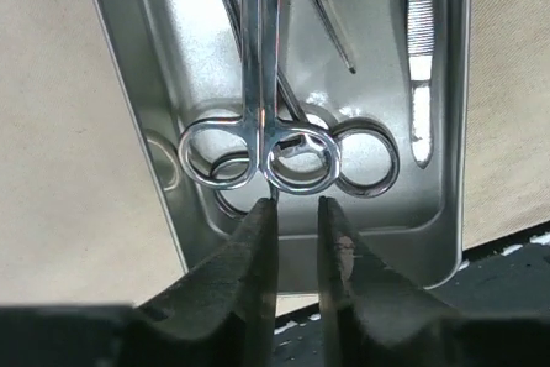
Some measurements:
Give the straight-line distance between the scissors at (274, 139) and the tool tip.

30 millimeters

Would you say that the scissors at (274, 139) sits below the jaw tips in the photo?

no

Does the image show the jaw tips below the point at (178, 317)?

no

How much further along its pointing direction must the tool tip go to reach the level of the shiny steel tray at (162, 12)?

49 millimeters

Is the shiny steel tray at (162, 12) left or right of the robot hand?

left

